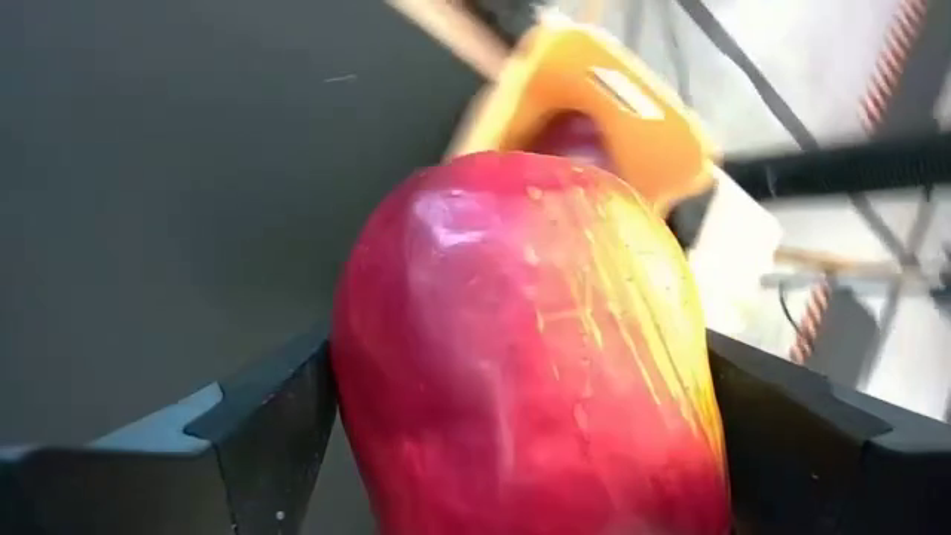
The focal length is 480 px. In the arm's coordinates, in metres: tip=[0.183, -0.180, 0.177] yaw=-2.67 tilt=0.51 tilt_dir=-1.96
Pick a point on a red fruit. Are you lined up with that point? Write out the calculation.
Red fruit: pixel (520, 351)
Spot straight below the gripper: (520, 345)
Offset right in the picture ≈ -0.018 m
Offset up in the picture ≈ 0.006 m
Picture right, in the arm's axes = (cos(yaw), sin(yaw)) = (cos(-2.67), sin(-2.67)) = (-0.891, -0.454)
Picture up, in the arm's axes = (-sin(yaw), cos(yaw)) = (0.454, -0.891)
Move = offset right * picture right + offset up * picture up = -0.018 * (-0.891, -0.454) + 0.006 * (0.454, -0.891) = (0.019, 0.003) m
Target = tip + move = (0.183, -0.180) + (0.019, 0.003) = (0.202, -0.177) m
Length of the move = sqrt(0.019^2 + 0.003^2) = 0.019 m
Lined up (within 0.02 m)? 0.019 < 0.02, so yes
